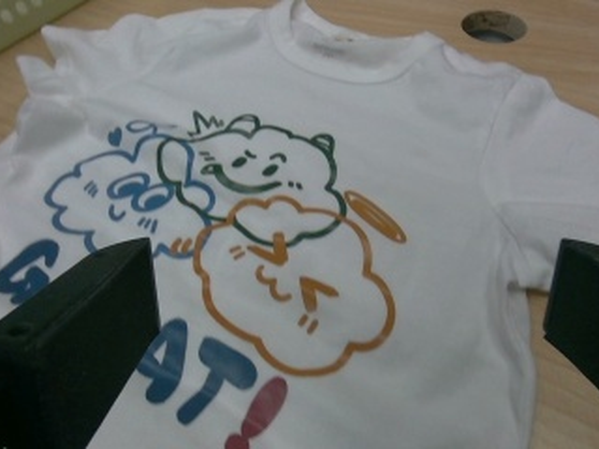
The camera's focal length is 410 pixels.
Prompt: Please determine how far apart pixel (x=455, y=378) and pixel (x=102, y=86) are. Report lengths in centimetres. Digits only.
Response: 30.5

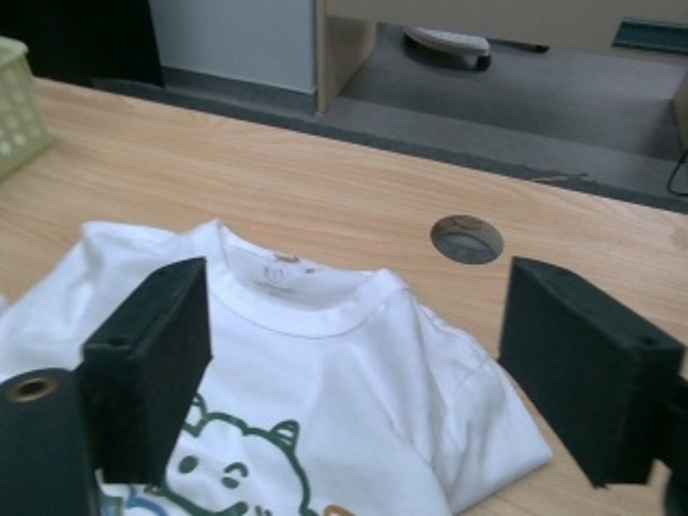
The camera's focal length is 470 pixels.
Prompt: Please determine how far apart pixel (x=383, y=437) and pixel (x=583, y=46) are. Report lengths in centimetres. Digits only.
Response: 117.1

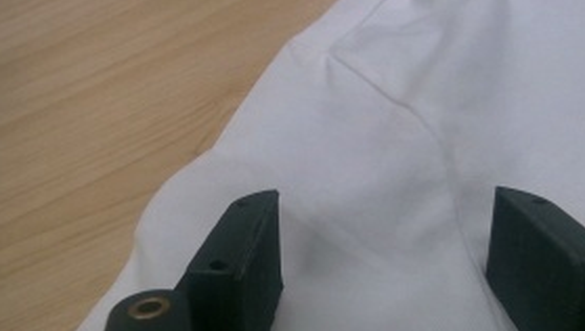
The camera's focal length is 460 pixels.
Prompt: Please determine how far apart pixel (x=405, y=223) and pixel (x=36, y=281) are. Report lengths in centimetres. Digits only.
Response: 10.4

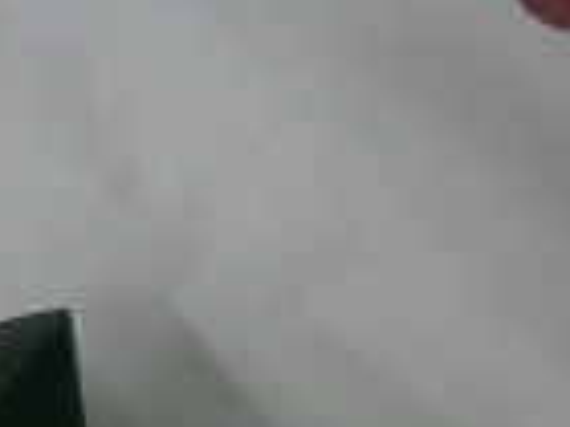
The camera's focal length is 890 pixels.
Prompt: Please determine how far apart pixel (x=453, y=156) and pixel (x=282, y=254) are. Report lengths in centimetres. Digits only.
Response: 2.8

